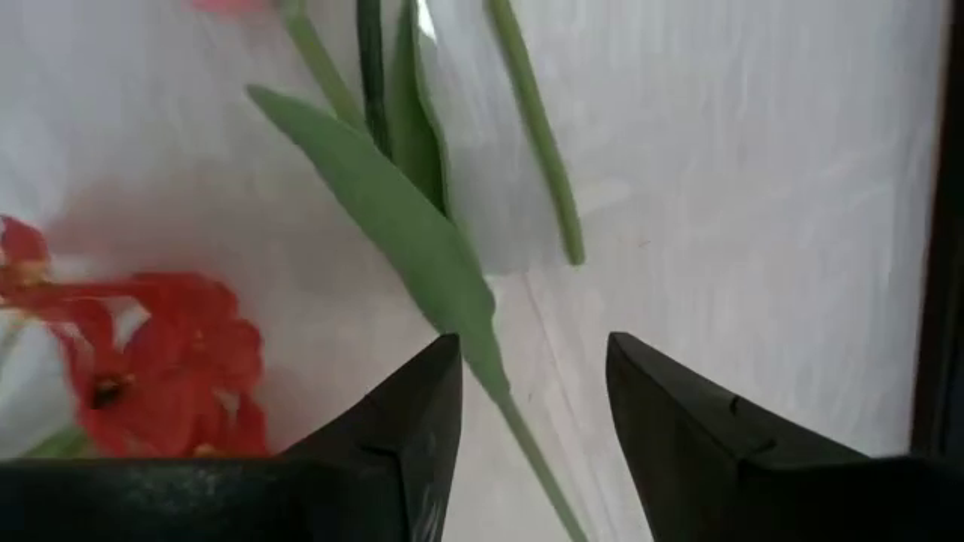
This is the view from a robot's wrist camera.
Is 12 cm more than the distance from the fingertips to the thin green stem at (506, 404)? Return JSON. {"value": true}
